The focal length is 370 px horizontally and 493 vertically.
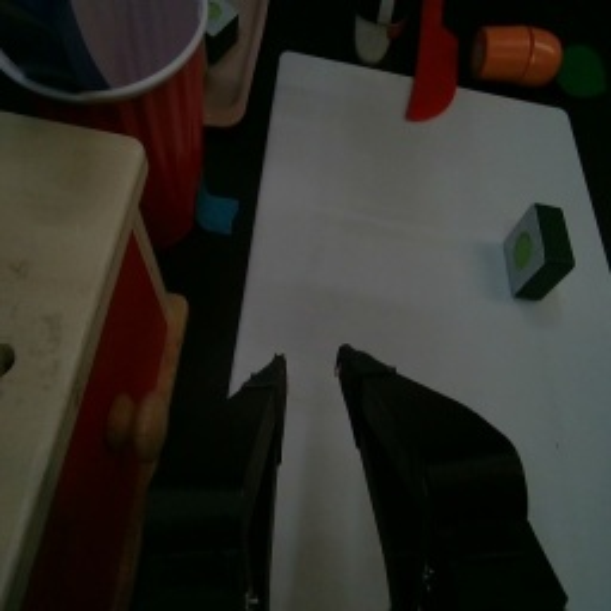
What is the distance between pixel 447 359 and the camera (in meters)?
0.214

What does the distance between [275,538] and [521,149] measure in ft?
0.903

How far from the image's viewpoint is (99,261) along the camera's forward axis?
0.109 meters

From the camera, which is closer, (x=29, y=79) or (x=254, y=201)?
(x=29, y=79)

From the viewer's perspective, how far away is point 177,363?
0.642 ft

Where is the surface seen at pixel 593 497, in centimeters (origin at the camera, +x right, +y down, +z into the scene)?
(15.0, 7.5, 19.2)

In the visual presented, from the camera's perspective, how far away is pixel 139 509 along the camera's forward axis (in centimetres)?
16.7

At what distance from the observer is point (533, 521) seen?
0.184 meters

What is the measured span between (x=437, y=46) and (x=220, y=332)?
0.266 m

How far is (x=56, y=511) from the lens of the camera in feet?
0.341

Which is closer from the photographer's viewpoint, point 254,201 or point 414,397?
point 414,397

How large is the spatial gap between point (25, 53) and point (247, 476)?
0.128 meters

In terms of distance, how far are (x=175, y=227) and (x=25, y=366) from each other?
12.8 cm

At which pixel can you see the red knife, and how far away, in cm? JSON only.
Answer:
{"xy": [433, 60], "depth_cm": 30.8}

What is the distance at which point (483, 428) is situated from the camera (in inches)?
3.13

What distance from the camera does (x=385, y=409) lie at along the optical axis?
9.4 cm

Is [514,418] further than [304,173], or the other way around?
[304,173]

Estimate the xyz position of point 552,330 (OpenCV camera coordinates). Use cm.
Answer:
(15.3, 1.1, 22.7)
